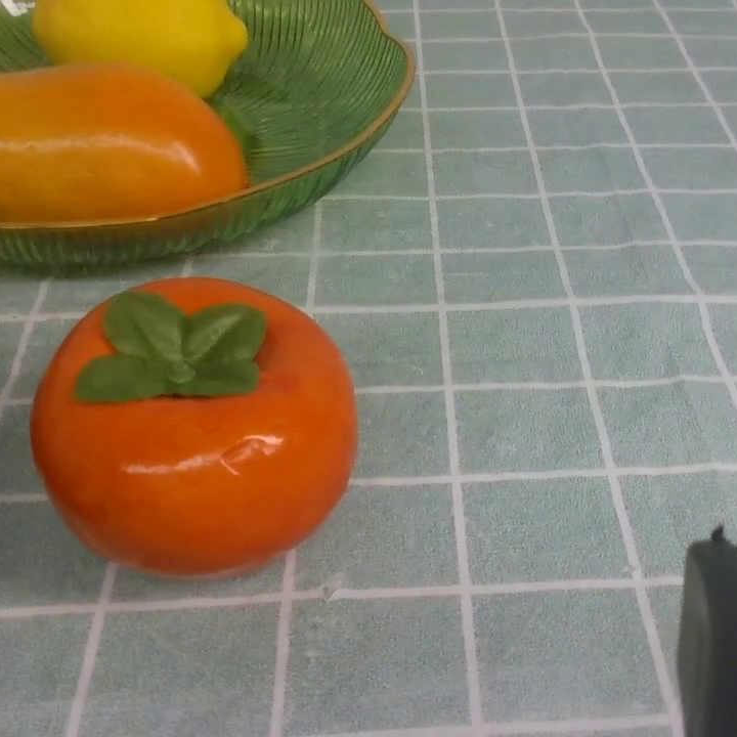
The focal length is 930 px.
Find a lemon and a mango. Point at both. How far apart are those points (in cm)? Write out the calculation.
Lemon: pixel (141, 37), depth: about 40.8 cm
Mango: pixel (70, 142), depth: about 32.4 cm
Difference in the image plane: about 6.8 cm
Depth difference = 40.8 - 32.4 = 8.4 cm
Straight-line distance = sqrt(difference in the image plane^2 + depth difference^2) = sqrt(6.8^2 + 8.4^2) = 10.8 cm
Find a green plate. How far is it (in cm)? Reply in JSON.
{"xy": [296, 188], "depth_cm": 34.1}
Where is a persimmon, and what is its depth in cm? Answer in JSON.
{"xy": [192, 429], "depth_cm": 21.9}
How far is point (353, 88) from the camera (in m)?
0.432
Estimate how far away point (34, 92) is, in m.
0.330
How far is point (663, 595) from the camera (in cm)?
25.9
